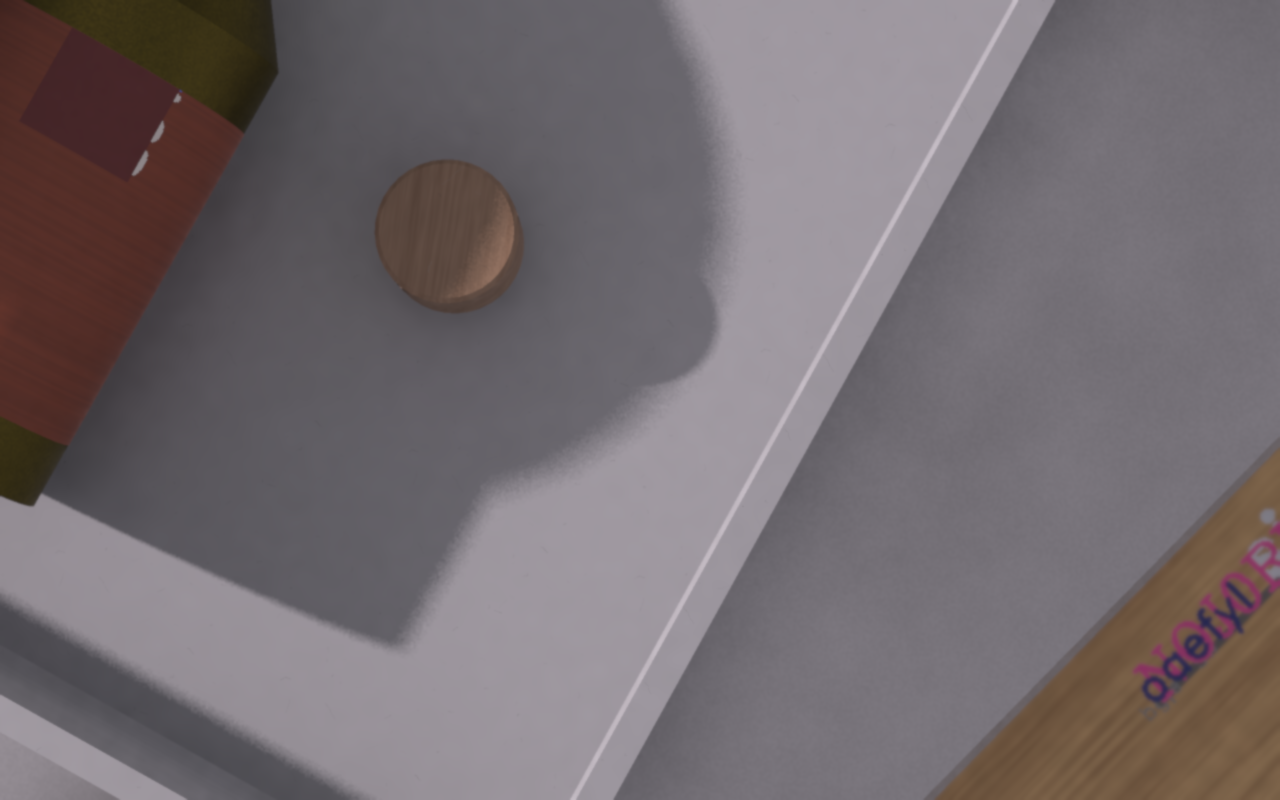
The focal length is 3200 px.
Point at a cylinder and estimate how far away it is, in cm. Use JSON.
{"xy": [449, 236], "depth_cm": 68.6}
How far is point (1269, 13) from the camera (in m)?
0.722
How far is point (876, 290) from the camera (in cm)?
64.4
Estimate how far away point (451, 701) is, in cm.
71.1
